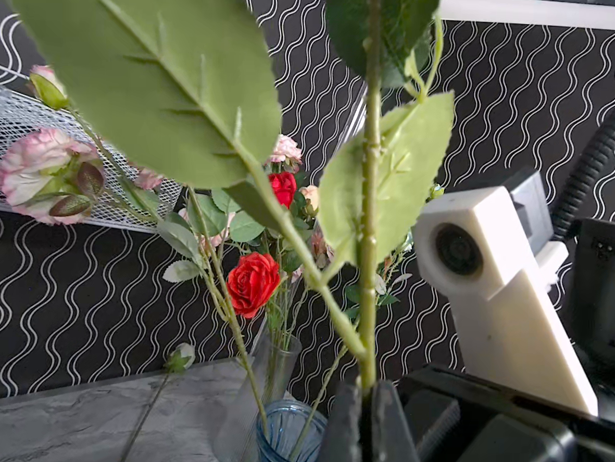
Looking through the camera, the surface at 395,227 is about 9.3 cm away.
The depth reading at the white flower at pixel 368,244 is 8.6 cm.
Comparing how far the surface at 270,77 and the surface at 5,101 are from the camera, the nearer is the surface at 270,77.
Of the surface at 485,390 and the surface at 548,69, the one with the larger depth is the surface at 548,69.
